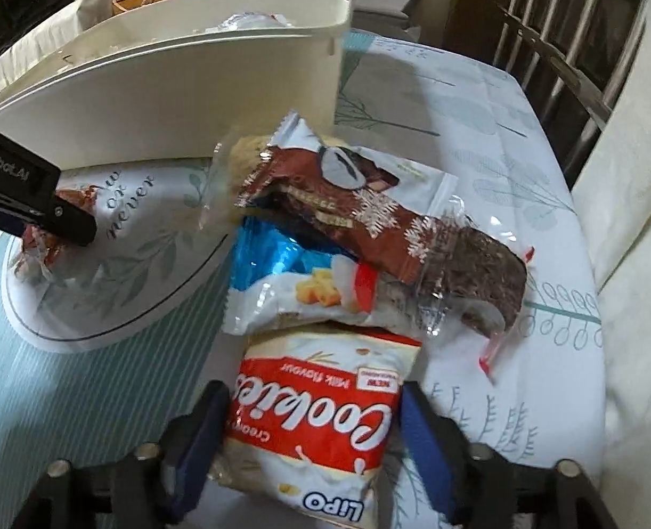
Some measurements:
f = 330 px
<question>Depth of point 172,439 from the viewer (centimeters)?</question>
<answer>7.2 centimetres.</answer>
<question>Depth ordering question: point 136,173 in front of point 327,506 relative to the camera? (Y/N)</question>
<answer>N.</answer>
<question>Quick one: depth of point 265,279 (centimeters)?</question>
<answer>12.2 centimetres.</answer>
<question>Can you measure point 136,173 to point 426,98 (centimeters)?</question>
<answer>24.6 centimetres.</answer>
